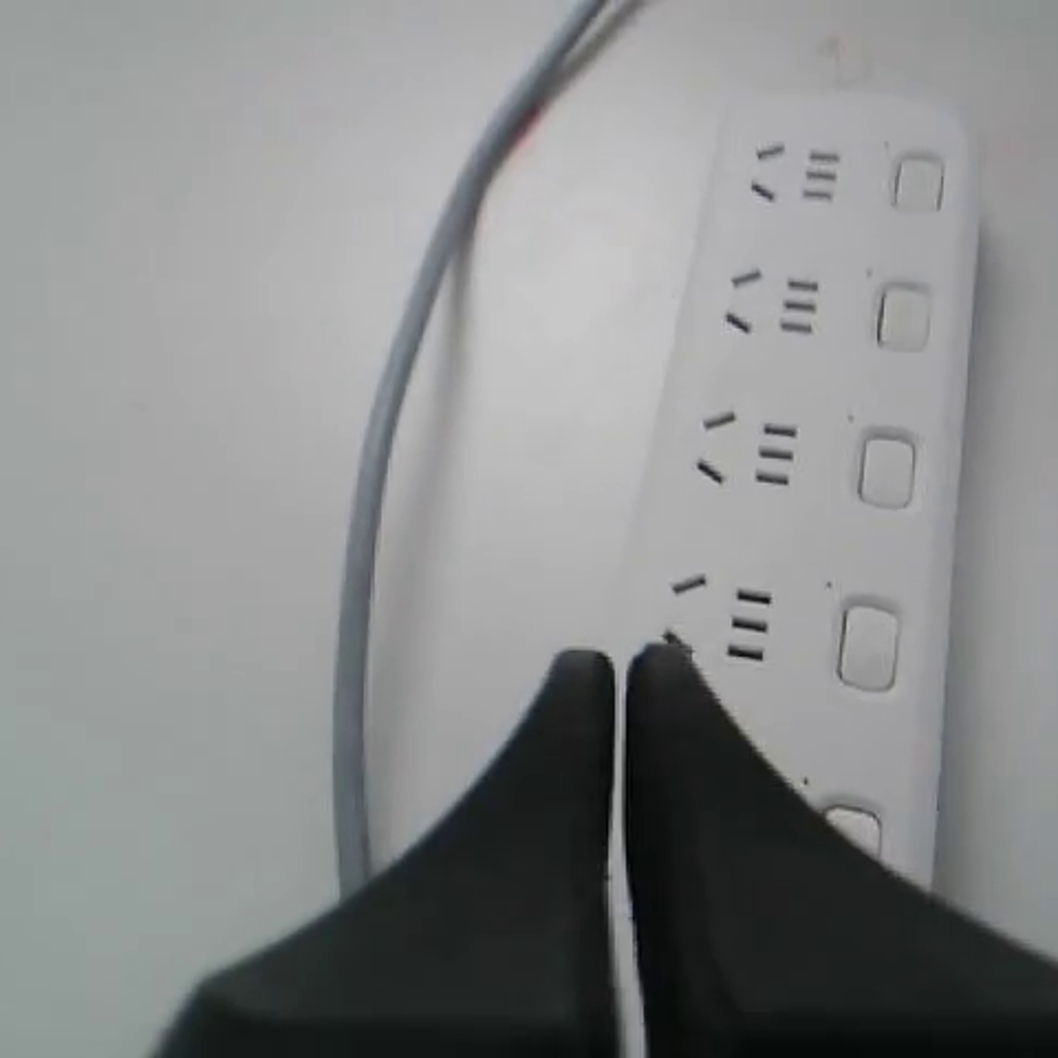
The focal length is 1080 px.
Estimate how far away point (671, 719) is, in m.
0.097
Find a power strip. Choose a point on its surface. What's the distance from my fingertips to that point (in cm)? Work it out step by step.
Where the fingertips would meet: at (626, 769), depth ≈ 12.0 cm
Power strip: at (787, 560), depth ≈ 22.2 cm
Ahead = object depth - fingertip depth = 22.2 - 12.0 = 10.2 cm
Right of the fingertips ≈ 3.4 cm
Down from the fingertips ≈ -1.5 cm
Straight-line distance = √(ahead² + right² + down²) = √(10.2² + 3.4² + (-1.5)²) = 10.9 cm
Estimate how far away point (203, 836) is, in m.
0.249
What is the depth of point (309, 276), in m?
0.319
